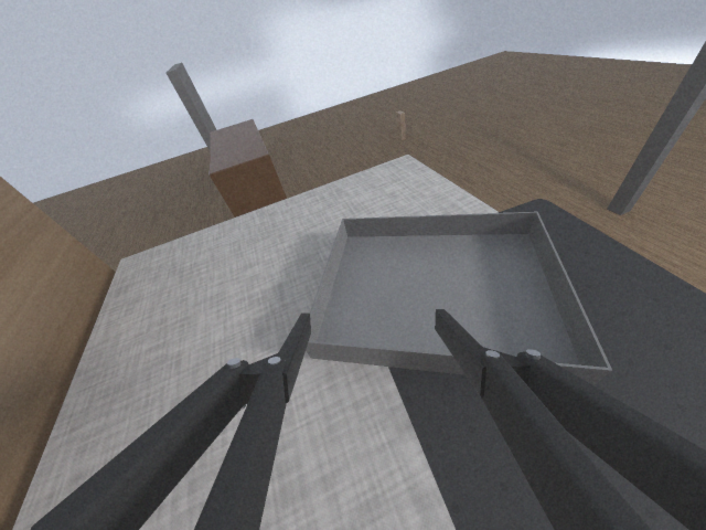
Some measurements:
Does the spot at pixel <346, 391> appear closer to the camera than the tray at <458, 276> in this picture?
Yes.

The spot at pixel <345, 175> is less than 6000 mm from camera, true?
Yes.

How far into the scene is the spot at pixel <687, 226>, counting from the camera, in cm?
Depth: 144 cm.

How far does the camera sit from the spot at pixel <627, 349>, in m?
Its depth is about 0.26 m.

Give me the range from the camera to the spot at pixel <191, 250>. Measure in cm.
It's roughly 51 cm from the lens.

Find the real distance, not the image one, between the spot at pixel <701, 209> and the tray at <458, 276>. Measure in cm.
Roughly 219 cm in a straight line.

